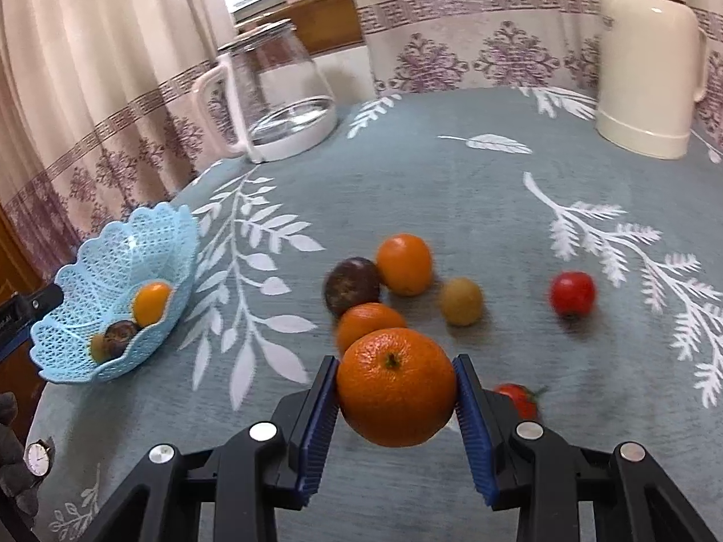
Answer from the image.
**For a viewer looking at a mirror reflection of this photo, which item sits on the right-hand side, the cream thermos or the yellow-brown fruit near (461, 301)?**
the yellow-brown fruit

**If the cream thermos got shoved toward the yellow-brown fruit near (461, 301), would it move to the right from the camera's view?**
no

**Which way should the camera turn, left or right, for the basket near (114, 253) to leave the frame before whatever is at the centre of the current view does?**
right

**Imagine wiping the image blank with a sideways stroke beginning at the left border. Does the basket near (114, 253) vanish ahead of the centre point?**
yes

